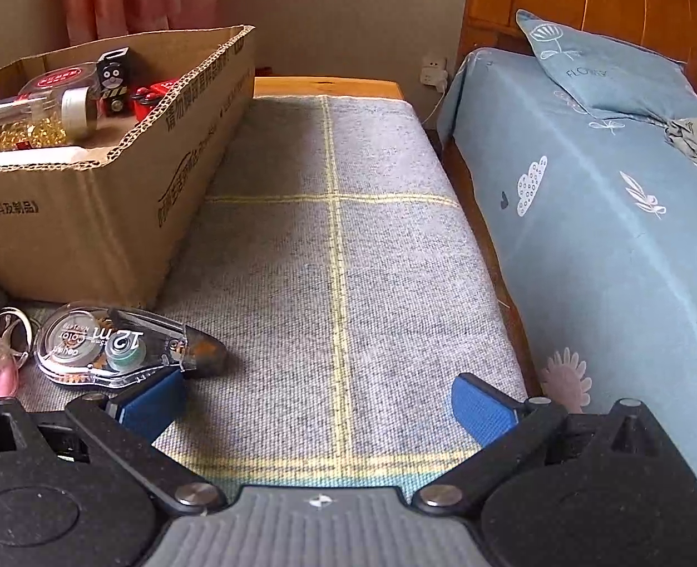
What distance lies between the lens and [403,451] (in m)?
0.138

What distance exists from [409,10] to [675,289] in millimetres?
1131

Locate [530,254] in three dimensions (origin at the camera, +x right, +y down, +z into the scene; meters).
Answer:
(0.340, -0.053, 0.720)

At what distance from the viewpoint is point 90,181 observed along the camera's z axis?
115 millimetres

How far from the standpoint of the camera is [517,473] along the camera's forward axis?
0.067 meters

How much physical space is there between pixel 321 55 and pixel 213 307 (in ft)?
4.134

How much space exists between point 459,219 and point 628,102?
2.984 feet

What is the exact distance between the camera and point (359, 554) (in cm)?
4.5

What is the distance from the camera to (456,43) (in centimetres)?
117.1

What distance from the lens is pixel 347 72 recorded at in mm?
1240

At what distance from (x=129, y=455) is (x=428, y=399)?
115 mm

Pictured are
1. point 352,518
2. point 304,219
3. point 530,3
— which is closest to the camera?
point 352,518

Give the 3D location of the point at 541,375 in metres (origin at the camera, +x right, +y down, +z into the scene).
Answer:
(0.332, 0.157, 0.645)

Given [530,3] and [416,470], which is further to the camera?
[530,3]

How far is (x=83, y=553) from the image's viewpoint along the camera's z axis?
37 millimetres

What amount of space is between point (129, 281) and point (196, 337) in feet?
0.117

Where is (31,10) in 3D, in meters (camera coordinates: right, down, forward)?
(-0.510, -0.452, 0.415)

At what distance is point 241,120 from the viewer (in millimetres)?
294

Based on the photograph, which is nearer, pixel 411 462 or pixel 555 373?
pixel 411 462

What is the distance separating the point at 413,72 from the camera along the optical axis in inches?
49.07

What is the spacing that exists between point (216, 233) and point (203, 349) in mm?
81

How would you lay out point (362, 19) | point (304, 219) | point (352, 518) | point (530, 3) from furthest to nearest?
point (362, 19) → point (530, 3) → point (304, 219) → point (352, 518)

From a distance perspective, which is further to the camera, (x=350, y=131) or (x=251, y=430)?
(x=350, y=131)
